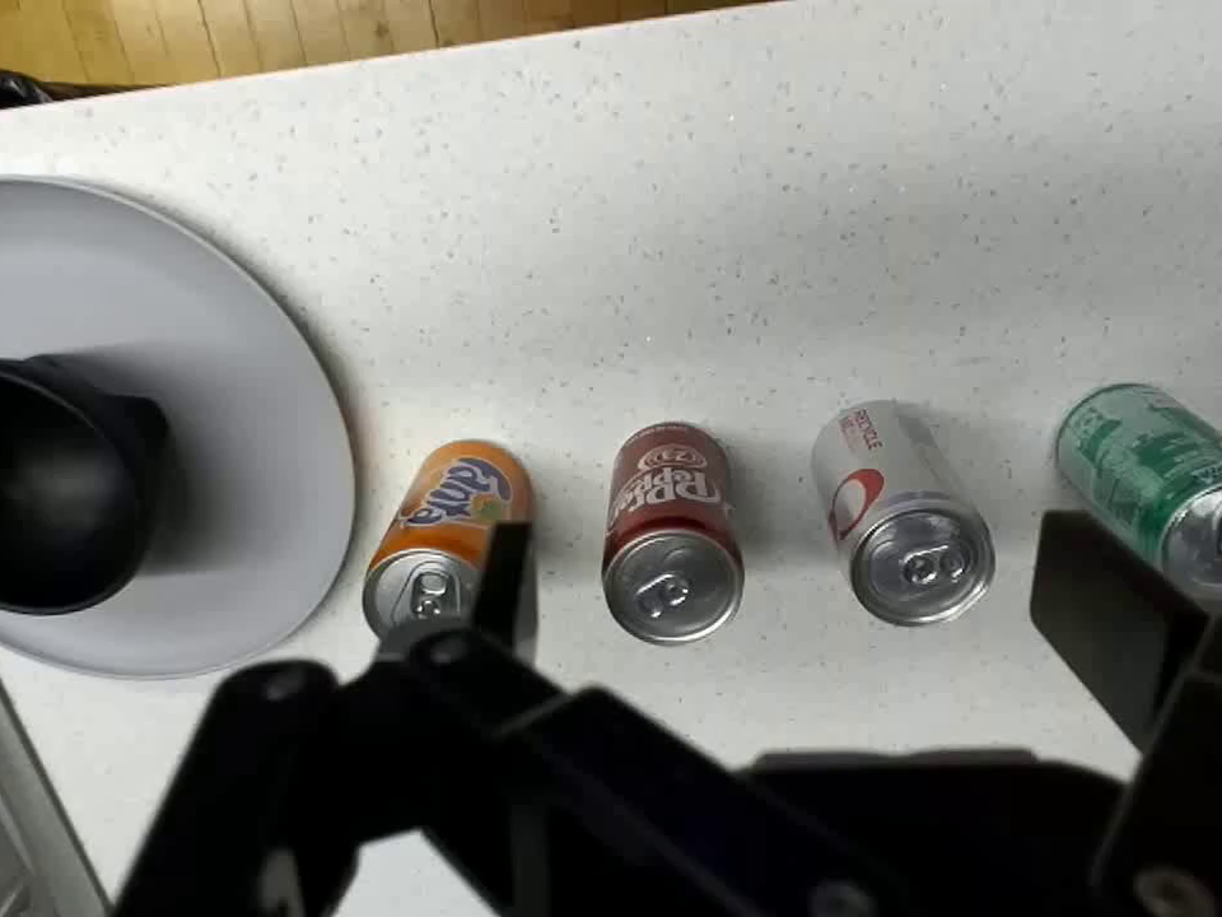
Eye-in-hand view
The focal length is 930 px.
If the green can located at [1189, 498] were moved halfway toward the silver can located at [905, 526], would it then be right of the silver can located at [905, 526] in the camera's view? Yes
The silver can located at [905, 526] would fall on which page of a book spread, left or right, if the image is printed mirrored? Left
